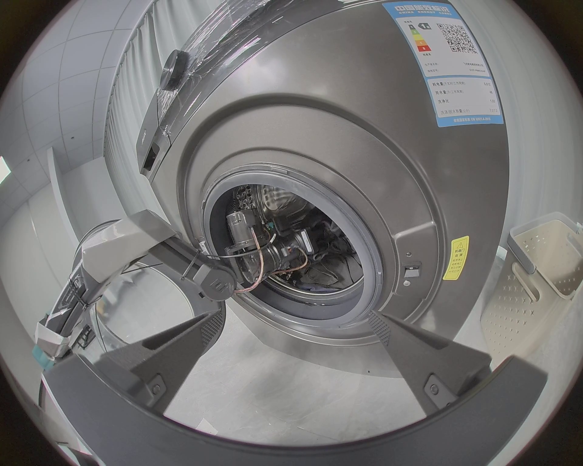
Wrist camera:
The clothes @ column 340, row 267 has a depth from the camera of 344 mm.
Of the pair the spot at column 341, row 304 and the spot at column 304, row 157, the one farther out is the spot at column 341, row 304.
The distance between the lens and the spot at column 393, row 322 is 75 mm.
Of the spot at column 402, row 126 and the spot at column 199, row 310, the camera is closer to the spot at column 402, row 126.
